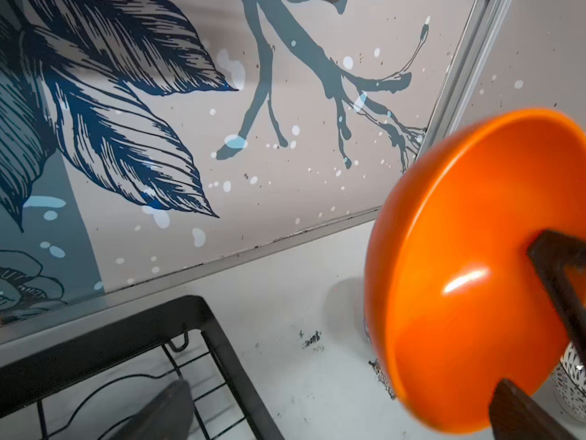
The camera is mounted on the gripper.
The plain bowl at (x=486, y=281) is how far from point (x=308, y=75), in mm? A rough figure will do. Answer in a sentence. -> It's about 343 millimetres.
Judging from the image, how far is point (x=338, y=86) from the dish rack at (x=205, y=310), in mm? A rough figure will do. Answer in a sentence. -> I'd say 322 millimetres.
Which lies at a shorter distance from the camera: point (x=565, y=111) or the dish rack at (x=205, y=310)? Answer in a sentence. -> That would be the dish rack at (x=205, y=310).
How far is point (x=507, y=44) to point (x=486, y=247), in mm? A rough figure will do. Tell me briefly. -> approx 495 millimetres
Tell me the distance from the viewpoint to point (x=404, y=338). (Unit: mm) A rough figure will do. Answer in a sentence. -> It's about 126 millimetres away.
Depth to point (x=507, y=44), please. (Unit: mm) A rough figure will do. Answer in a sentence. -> I'd estimate 455 millimetres.
